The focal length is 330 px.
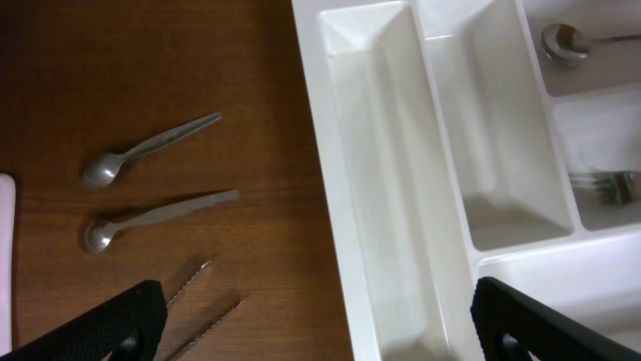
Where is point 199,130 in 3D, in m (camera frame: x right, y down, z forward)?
(-0.107, -0.044, 0.284)

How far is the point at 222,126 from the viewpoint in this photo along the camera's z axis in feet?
0.934

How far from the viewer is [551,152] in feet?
0.781

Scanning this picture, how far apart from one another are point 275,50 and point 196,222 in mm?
167

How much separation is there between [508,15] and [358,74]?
0.411ft

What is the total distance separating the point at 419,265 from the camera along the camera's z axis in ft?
0.889

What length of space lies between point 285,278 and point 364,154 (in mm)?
123

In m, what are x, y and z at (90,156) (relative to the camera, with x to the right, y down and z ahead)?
(-0.200, -0.021, 0.278)

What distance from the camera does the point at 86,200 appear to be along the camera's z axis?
273 millimetres

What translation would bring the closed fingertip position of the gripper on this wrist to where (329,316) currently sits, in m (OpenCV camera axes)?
(0.007, 0.076, 0.169)

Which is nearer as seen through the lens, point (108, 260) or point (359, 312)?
point (359, 312)

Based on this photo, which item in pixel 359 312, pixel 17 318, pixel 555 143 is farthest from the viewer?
pixel 17 318

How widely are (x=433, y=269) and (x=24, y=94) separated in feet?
1.267

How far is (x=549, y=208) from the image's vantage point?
0.246 m

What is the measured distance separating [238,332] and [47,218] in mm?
188

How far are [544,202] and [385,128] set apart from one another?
13.7 centimetres

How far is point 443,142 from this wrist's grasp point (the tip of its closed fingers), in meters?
0.175

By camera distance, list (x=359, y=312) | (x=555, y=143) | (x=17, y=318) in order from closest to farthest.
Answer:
1. (x=359, y=312)
2. (x=555, y=143)
3. (x=17, y=318)

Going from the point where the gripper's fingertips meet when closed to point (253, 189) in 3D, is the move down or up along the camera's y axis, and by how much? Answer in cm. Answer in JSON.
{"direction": "up", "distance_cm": 2.7}

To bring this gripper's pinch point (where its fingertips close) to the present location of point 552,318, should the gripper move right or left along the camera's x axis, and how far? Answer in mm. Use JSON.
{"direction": "right", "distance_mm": 49}

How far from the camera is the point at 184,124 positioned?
28.3 centimetres

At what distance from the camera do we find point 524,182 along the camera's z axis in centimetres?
26.5

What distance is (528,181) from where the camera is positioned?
26.1cm

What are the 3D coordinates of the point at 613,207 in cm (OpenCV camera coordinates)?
(24.9, 2.2, 27.4)

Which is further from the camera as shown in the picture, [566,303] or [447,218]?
[566,303]

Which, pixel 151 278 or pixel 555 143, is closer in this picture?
pixel 555 143

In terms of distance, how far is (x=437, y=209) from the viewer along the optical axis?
0.257m
